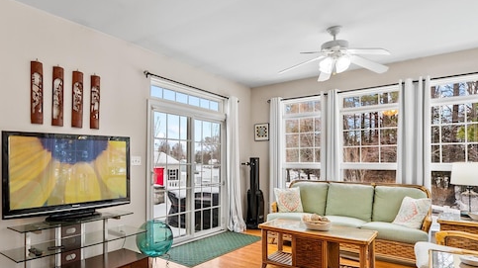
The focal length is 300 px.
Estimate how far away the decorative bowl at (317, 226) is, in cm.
315.2
